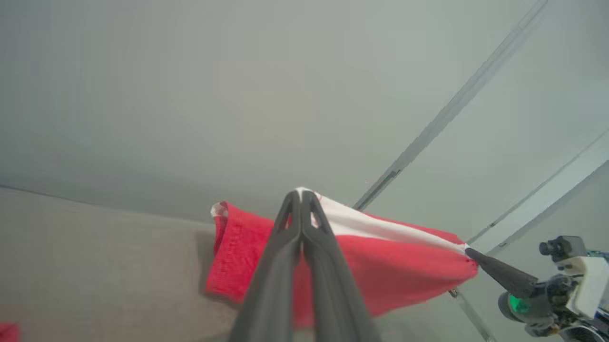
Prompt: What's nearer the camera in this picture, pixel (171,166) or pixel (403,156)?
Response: Pixel (171,166).

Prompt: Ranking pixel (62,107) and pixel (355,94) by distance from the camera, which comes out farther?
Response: Pixel (355,94).

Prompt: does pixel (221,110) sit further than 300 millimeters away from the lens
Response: Yes.

